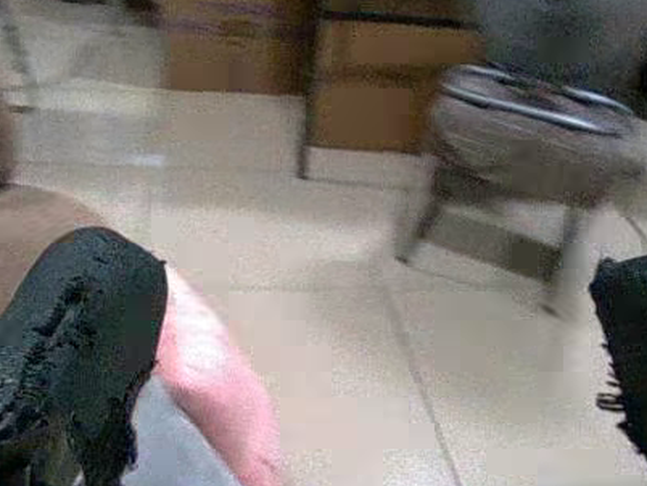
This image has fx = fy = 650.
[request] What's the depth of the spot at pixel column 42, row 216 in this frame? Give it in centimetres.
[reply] From the viewpoint of this photo, the spot at pixel column 42, row 216 is 93.3 centimetres away.
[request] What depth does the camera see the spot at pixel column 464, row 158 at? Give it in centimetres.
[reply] The spot at pixel column 464, row 158 has a depth from the camera of 134.2 centimetres.
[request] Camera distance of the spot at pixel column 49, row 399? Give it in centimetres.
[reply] The spot at pixel column 49, row 399 is at a depth of 6.6 centimetres.
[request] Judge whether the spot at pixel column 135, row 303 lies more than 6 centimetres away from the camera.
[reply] Yes
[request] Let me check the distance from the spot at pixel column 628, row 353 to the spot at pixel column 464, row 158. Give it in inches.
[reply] Taking depth into account, the spot at pixel column 628, row 353 and the spot at pixel column 464, row 158 are 50.7 inches apart.
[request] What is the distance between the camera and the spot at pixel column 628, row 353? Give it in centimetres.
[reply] From where the picture was taken, the spot at pixel column 628, row 353 is about 9.2 centimetres away.
